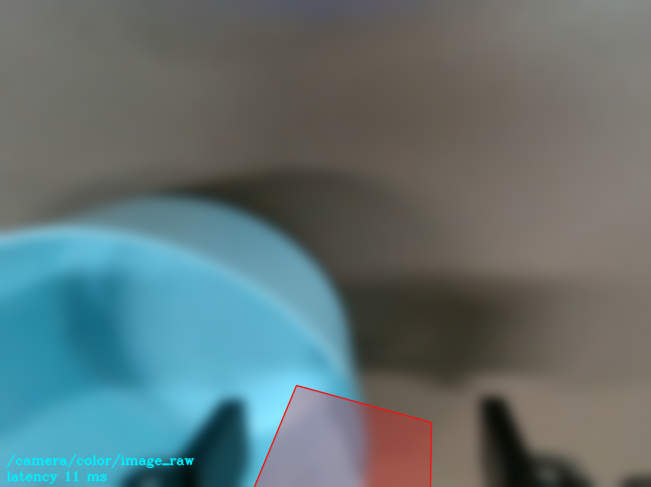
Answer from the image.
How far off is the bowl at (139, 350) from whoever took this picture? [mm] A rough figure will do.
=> 180 mm
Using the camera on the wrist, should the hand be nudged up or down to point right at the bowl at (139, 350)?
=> up
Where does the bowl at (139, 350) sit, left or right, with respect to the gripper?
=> left
